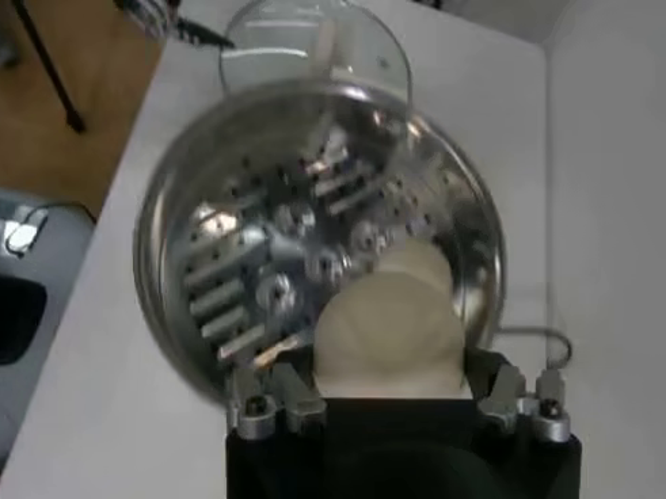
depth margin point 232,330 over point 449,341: 16 centimeters.
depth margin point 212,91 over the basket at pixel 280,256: 21 centimeters.
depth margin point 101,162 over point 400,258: 96 centimeters.
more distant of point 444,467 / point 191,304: Point 191,304.
